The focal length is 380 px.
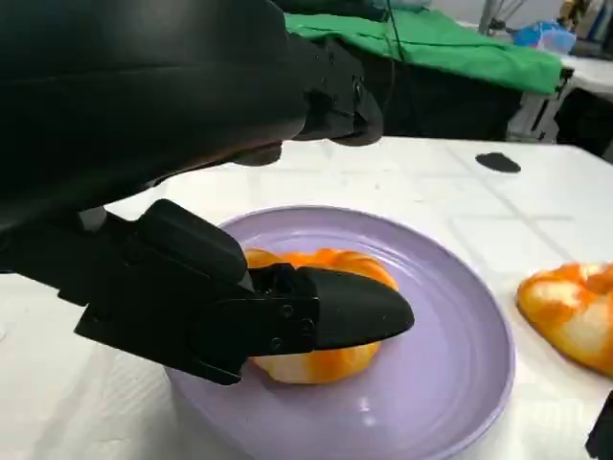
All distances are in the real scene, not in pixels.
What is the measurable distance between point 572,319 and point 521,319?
3.5 centimetres

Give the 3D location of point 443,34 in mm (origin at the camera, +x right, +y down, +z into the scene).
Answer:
(298, -445, 843)

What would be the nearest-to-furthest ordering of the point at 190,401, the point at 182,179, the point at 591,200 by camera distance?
the point at 190,401 → the point at 182,179 → the point at 591,200

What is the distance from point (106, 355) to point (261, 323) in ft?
0.478

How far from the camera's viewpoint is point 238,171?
41.0cm

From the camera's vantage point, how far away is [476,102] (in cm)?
78.1

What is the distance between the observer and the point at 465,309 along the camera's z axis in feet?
0.831

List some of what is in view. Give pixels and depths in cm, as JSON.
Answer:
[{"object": "plate", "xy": [450, 384], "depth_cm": 21.3}, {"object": "bread", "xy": [321, 366], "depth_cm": 18.5}]

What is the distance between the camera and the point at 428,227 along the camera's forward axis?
0.362 meters

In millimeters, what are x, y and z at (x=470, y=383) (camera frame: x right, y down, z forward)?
(90, 86, 211)

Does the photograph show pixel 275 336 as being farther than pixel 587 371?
No

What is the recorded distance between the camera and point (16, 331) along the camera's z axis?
0.696ft

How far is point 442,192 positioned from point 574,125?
59.16 inches

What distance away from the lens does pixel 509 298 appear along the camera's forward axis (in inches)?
11.37

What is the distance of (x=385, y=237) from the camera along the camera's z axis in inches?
11.81

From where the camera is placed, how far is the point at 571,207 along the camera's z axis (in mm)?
439

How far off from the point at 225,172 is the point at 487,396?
31.6cm

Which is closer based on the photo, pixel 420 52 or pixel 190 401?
pixel 190 401
